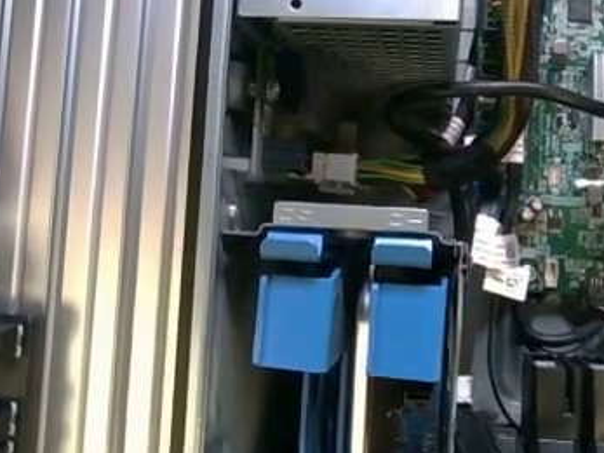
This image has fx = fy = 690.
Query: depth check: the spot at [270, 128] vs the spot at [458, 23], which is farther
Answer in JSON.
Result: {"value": "spot at [270, 128]"}
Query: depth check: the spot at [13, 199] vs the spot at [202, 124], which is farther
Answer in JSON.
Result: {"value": "spot at [13, 199]"}
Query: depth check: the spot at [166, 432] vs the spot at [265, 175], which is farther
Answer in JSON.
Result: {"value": "spot at [166, 432]"}
